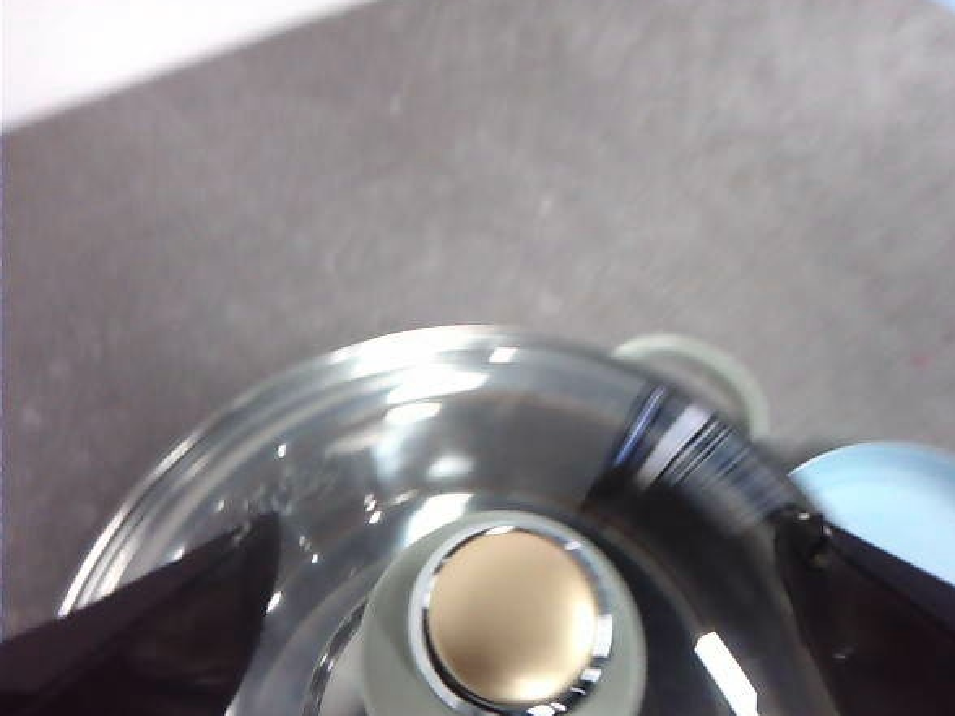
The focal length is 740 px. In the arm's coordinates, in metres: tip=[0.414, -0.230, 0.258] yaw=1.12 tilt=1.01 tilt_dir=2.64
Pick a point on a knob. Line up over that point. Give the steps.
Knob: at (505, 642)
Going straight down, the gripper lands at: (515, 621)
Offset right in the image ≈ -0.002 m
Offset up in the image ≈ -0.004 m
Image right, in the arm's axes = (cos(yaw), sin(yaw)) = (cos(1.12), sin(1.12)) = (0.436, 0.900)
Image up, in the arm's axes = (-sin(yaw), cos(yaw)) = (-0.900, 0.436)
Move = offset right * image right + offset up * image up = -0.002 * (0.436, 0.900) + (-0.004) * (-0.900, 0.436) = (0.003, -0.004) m
Target = tip + move = (0.414, -0.230) + (0.003, -0.004) = (0.417, -0.234) m
Distance to move = sqrt(0.003^2 + (-0.004)^2) = 0.005 m
Lined up to begin with (within 0.02 m)? 0.005 < 0.02, so yes
